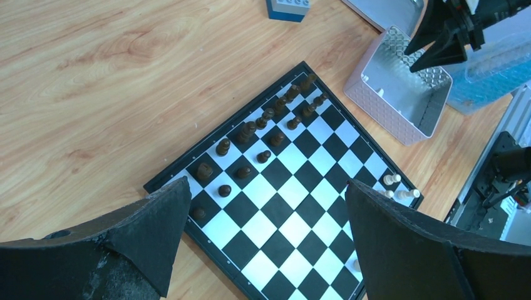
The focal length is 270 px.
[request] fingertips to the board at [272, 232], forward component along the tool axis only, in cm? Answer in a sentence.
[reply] The gripper's remaining advance to be level with the board at [272, 232] is 6.3 centimeters.
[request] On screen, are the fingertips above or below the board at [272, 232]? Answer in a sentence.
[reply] In the image, the fingertips are above the board at [272, 232].
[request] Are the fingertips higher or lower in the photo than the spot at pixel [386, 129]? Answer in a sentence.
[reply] In the photo, the fingertips appear lower than the spot at pixel [386, 129].
